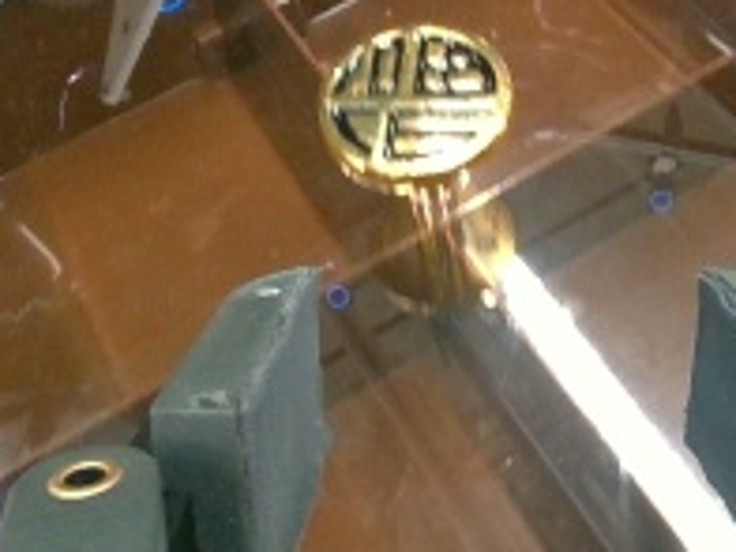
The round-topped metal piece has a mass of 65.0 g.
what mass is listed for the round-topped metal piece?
65.0 g
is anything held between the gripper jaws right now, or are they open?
open, not gripping anything
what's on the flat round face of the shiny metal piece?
dark geometric line pattern
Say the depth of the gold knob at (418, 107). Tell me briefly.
13.4 cm or so.
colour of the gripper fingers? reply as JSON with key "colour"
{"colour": "grey-green"}
